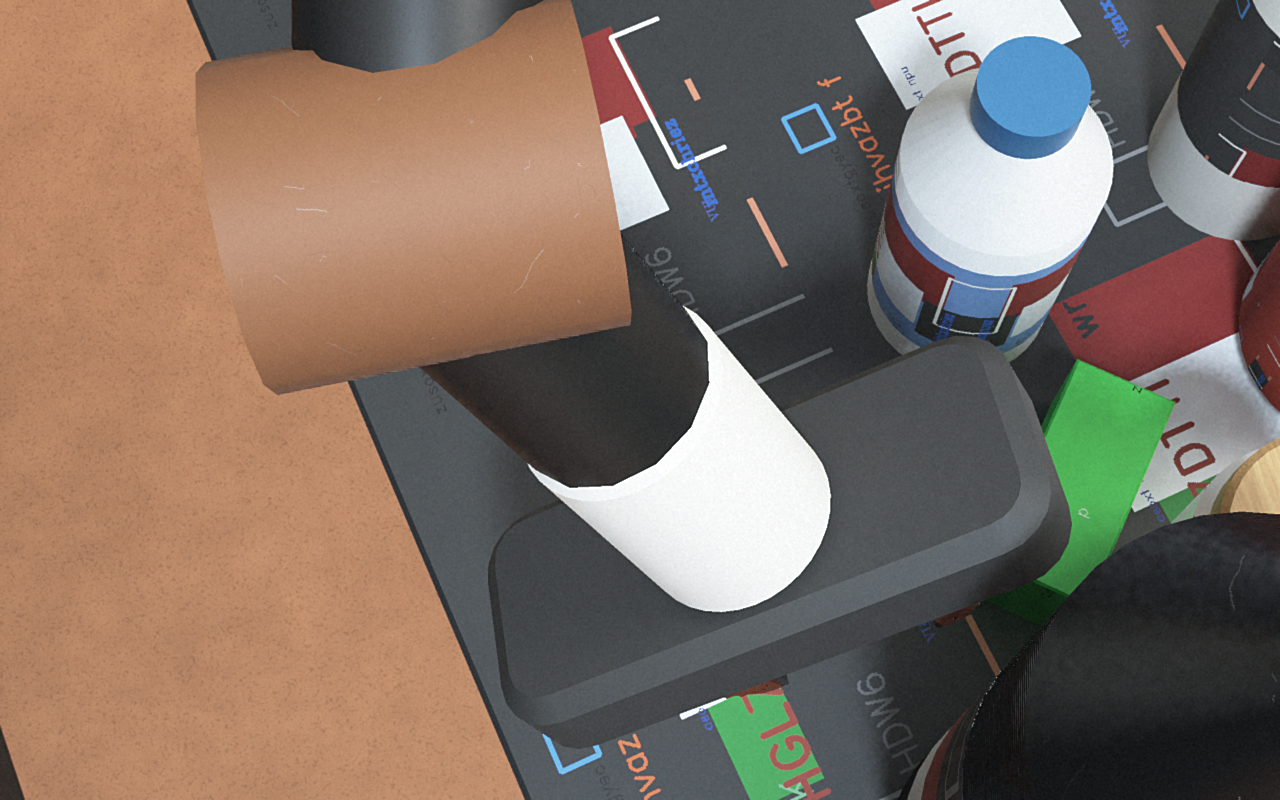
The bottle located at [990, 200] has a depth from the camera of 19.5 inches.
The distance from the camera to point [1263, 507] is 17.5 inches.
The estimated depth of point [189, 207] from the camera is 58.7 inches.
Point [342, 595] lies at roughly 54.3 inches from the camera.
The direct distance between point [238, 586] and the bottle located at [990, 200] works out to 39.2 inches.
The distance between the camera and point [941, 671] comes out to 22.2 inches.
